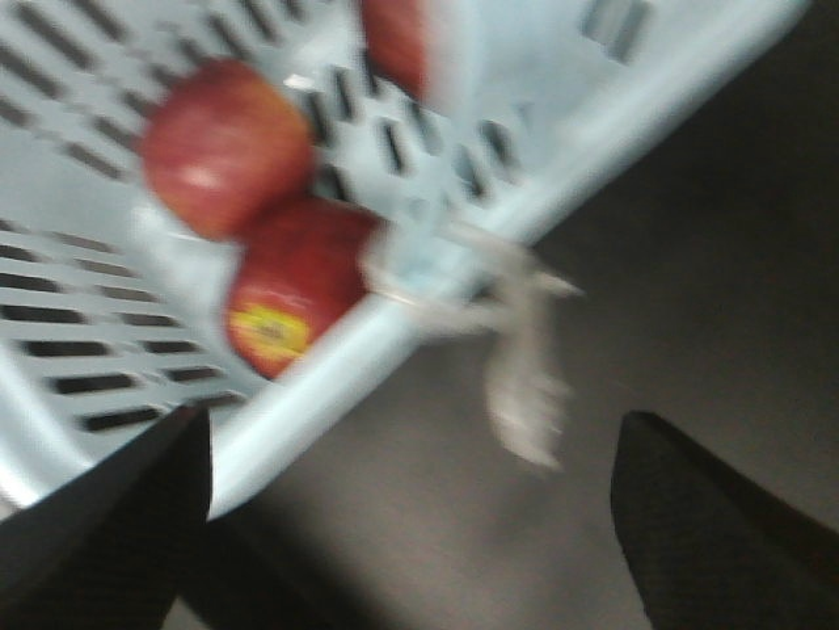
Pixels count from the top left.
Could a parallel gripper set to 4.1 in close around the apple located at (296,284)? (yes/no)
Yes
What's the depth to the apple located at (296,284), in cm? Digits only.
25.8
